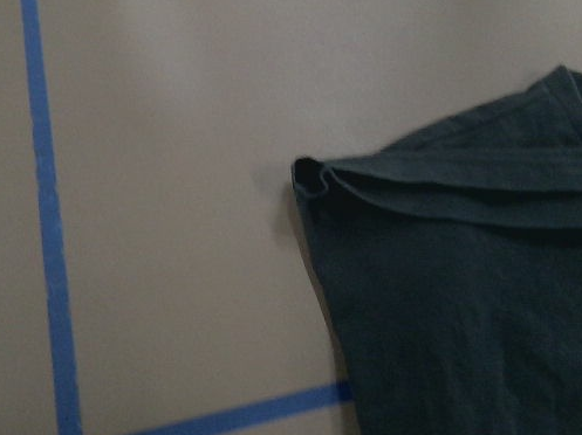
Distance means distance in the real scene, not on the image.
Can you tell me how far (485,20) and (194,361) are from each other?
0.28 meters

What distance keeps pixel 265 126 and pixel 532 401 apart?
17.7cm

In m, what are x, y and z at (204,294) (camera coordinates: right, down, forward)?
(-0.037, 0.033, 0.233)

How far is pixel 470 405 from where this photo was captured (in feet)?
0.74

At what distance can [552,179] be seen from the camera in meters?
0.29

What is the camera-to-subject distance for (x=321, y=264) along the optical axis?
249 mm

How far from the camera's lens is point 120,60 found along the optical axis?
0.28 m

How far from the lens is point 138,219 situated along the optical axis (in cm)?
24.0

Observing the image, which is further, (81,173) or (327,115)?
(327,115)

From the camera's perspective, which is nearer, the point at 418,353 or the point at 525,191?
the point at 418,353

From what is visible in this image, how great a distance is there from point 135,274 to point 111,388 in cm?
4.8

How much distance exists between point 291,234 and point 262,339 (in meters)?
0.05

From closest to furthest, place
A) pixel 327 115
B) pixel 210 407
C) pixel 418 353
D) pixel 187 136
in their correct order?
pixel 210 407, pixel 418 353, pixel 187 136, pixel 327 115

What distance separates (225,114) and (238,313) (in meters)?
0.10

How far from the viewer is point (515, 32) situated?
0.35m

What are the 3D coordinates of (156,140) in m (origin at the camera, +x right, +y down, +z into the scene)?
(-0.064, -0.037, 0.260)

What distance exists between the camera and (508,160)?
11.62 inches

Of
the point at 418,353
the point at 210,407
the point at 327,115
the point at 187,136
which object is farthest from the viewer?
the point at 327,115

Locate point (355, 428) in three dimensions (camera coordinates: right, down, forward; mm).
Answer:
(26, 87, 221)

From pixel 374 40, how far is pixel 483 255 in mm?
142

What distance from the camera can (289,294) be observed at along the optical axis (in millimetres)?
241

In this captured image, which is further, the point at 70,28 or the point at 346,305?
the point at 70,28

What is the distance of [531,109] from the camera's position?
0.32 metres
